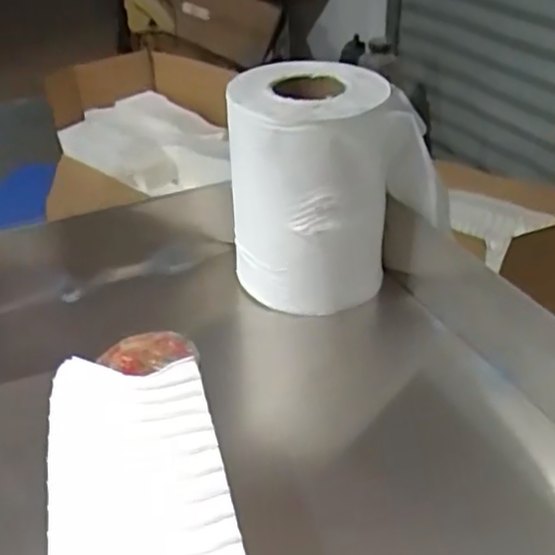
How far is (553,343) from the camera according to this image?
2.022 feet

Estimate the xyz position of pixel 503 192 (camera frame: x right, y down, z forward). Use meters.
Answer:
(0.588, -0.220, 1.840)

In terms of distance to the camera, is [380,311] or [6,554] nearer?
[6,554]

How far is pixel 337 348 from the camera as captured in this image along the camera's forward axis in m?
0.817

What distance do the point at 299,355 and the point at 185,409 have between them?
32.9 cm

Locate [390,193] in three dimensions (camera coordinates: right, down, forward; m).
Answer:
(0.121, -0.090, 0.763)

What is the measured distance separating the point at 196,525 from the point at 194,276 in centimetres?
47.8

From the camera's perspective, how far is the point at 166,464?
46.5 cm

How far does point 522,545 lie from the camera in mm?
733

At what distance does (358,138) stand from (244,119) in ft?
0.367

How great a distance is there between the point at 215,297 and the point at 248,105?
0.285 meters

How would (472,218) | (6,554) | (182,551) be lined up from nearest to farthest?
(182,551), (6,554), (472,218)

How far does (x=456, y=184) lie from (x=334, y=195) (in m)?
1.243

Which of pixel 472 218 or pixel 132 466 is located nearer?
pixel 132 466

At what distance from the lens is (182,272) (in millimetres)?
878

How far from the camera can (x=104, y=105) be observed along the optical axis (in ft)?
8.107

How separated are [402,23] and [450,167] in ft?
2.361

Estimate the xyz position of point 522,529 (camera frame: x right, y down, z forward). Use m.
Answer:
(0.254, 0.261, 0.732)

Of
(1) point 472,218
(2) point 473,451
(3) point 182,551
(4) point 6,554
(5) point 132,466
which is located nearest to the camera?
(3) point 182,551

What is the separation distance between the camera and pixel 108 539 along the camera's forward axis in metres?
0.416

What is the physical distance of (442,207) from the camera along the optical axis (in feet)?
2.536

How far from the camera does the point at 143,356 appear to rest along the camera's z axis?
601 mm

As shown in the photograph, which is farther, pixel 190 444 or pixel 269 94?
pixel 269 94
